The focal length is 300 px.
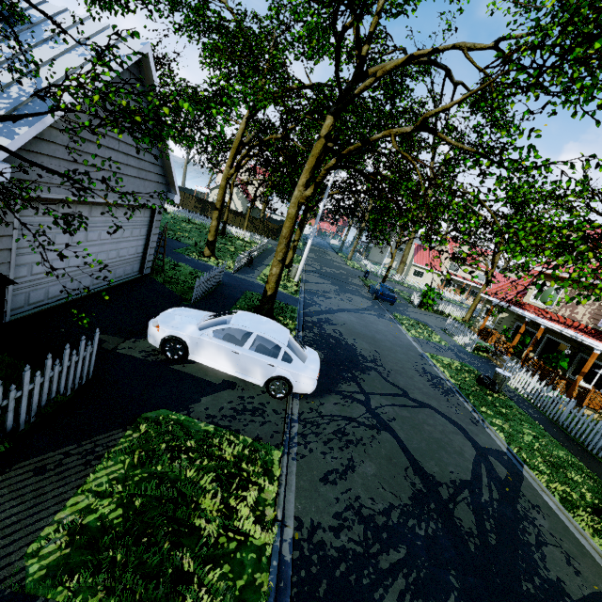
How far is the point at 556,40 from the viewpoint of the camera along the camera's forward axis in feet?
15.6

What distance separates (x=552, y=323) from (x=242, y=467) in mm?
17815

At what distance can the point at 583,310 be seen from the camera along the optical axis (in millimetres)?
16547

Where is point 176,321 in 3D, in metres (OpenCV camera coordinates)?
(-3.12, 0.51, 7.54)

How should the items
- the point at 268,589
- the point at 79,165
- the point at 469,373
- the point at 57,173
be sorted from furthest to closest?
the point at 469,373 > the point at 79,165 > the point at 268,589 > the point at 57,173

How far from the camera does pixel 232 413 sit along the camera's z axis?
6.55m

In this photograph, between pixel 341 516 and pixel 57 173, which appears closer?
pixel 57 173

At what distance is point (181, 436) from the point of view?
547 centimetres

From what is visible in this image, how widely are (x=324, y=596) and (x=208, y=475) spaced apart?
7.38ft

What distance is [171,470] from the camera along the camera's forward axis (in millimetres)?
4801

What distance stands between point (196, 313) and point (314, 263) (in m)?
27.2

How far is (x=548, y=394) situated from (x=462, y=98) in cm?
1302

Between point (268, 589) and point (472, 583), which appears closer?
point (268, 589)

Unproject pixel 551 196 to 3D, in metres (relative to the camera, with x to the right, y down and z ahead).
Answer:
(10.21, -4.27, 12.26)

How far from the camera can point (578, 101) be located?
5695 millimetres

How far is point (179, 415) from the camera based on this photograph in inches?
234

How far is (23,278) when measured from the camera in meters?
6.07

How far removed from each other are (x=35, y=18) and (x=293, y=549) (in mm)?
10933

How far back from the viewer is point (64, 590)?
3.14 m

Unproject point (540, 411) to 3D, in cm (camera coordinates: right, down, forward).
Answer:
(1044, 482, 1312)

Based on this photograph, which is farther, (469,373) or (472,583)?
(469,373)

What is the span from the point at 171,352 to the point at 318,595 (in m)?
5.50

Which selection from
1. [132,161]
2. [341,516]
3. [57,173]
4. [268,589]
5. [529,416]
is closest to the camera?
[57,173]
